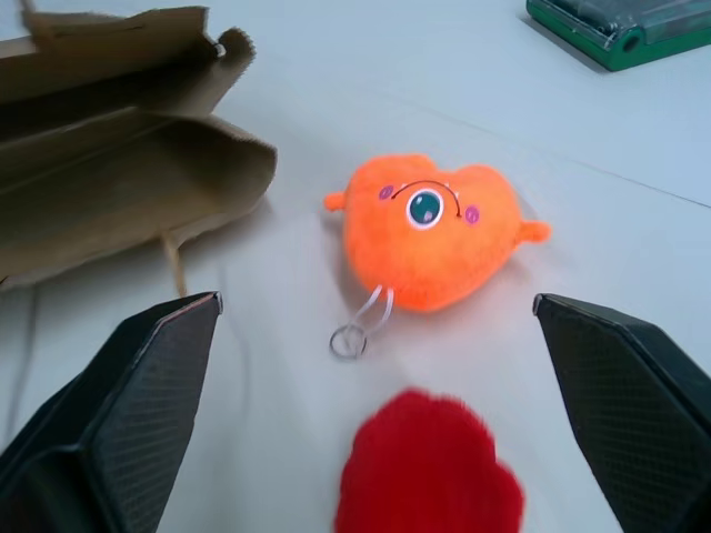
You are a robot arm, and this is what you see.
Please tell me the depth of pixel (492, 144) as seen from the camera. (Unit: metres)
I'd say 0.288 metres.
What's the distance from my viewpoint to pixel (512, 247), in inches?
The depth is 8.0 inches.
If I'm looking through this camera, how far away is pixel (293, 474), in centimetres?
16.3 centimetres, roughly.
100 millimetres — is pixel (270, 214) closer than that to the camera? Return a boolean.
false
